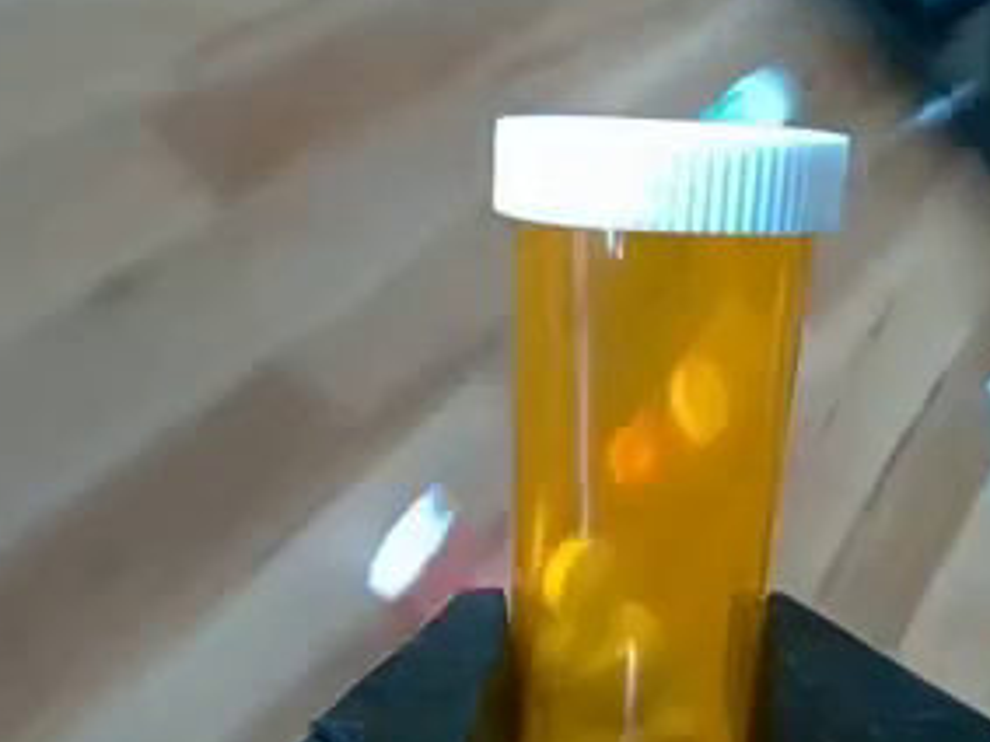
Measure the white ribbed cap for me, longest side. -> 2.7 cm
